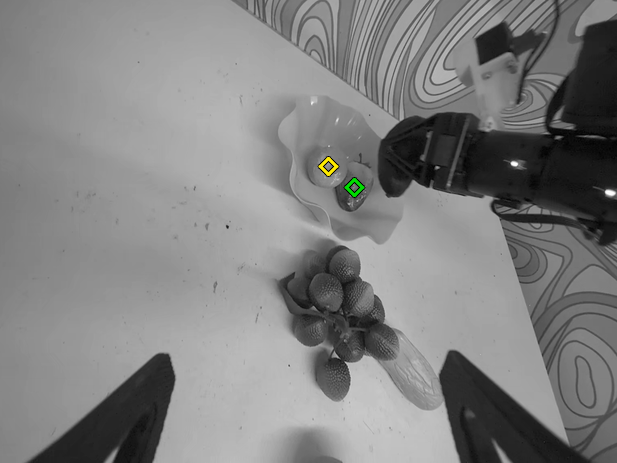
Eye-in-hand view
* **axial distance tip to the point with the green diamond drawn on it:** 13.0 inches
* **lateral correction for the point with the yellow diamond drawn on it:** right
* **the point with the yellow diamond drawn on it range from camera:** 15.7 inches
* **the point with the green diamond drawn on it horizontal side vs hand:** right
